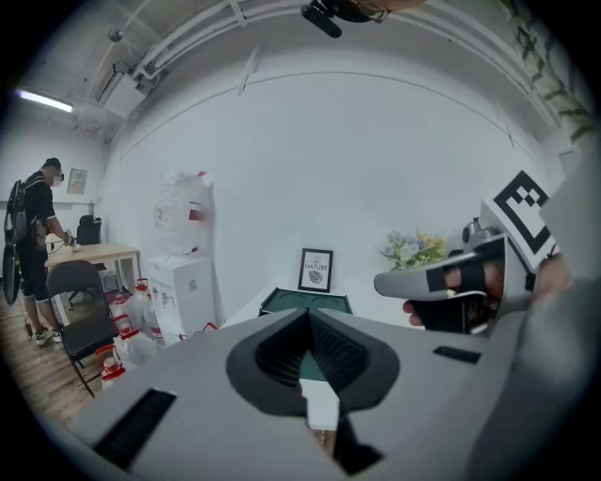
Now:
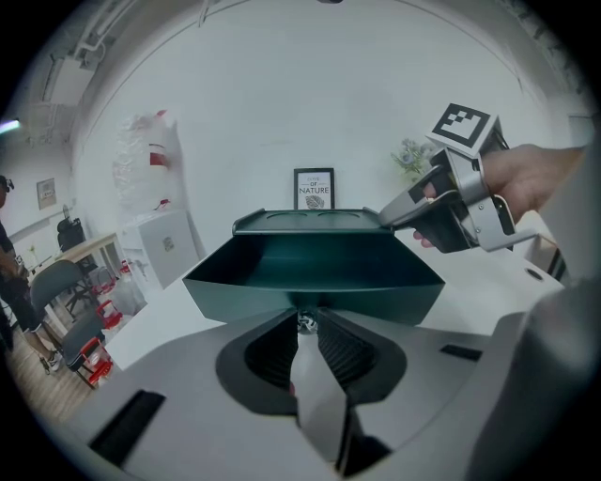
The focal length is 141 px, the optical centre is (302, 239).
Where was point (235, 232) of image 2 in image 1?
[261, 311]
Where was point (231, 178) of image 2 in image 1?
[253, 245]
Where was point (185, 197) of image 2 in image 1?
[212, 249]
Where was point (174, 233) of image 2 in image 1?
[198, 277]
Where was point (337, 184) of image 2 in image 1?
[334, 264]
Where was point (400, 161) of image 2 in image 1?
[383, 252]
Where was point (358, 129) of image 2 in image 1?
[355, 220]
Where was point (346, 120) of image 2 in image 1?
[347, 213]
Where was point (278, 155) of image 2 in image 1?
[292, 235]
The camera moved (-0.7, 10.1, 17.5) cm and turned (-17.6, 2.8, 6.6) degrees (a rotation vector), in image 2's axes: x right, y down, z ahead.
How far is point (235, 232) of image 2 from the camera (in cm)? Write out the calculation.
Match in image 1: (261, 311)
Lens distortion: too large to triangulate
Depth by eye ≈ 20.3 cm
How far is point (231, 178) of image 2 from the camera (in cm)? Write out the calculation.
Match in image 1: (253, 245)
Lens distortion: too large to triangulate
Depth by eye ≈ 54.3 cm
